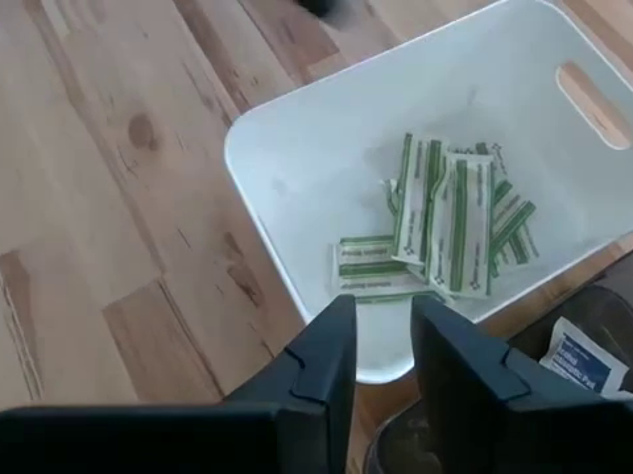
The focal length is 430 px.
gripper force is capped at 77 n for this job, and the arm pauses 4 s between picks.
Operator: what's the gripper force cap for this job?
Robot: 77 n
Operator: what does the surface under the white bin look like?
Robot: it has a wood plank look with visible grain and some darker knots.
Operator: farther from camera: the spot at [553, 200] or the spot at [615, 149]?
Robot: The spot at [553, 200].
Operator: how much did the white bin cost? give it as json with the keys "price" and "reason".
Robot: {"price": null, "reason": "can't tell the price from a photo"}
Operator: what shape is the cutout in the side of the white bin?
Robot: it's a long oval slot with rounded ends.
